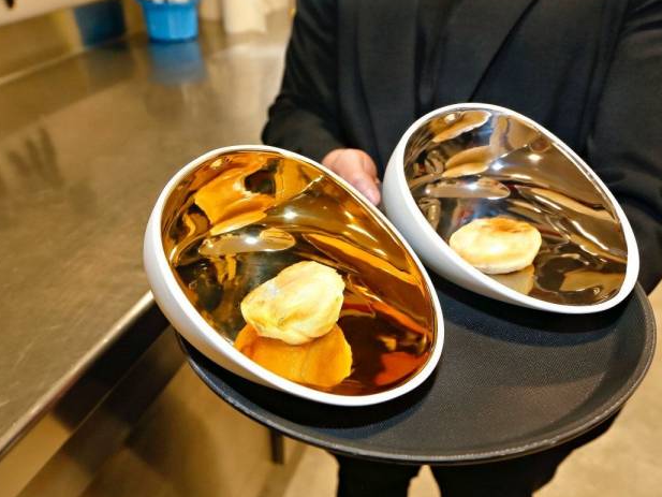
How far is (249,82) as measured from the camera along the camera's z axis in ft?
3.35

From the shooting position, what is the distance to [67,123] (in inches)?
33.1

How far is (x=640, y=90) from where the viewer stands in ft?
1.66

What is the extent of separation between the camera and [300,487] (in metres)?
1.07

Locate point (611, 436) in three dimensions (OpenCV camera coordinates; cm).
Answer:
(57, 38, 114)

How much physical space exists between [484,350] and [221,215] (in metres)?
0.22

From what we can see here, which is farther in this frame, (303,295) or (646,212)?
(646,212)

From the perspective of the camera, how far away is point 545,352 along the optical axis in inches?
14.2

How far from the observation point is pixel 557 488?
1051mm

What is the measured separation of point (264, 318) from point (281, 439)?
65cm

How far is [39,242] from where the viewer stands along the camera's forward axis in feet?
1.86

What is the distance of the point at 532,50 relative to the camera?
56 centimetres

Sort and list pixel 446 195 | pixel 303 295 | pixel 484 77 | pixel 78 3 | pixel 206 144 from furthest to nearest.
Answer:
pixel 78 3
pixel 206 144
pixel 484 77
pixel 446 195
pixel 303 295

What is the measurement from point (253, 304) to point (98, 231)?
285mm

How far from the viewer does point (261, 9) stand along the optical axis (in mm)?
1284

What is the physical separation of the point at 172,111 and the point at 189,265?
57 centimetres

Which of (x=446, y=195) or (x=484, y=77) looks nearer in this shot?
(x=446, y=195)

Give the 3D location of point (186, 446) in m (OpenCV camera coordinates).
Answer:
(-0.16, 0.22, 0.63)

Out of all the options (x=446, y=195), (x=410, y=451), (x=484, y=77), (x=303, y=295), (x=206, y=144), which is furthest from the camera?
(x=206, y=144)

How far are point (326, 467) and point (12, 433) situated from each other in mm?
814

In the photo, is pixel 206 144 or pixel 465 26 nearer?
pixel 465 26

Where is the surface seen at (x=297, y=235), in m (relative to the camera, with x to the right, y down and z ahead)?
(-0.03, -0.01, 0.45)

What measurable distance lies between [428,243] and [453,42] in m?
0.28
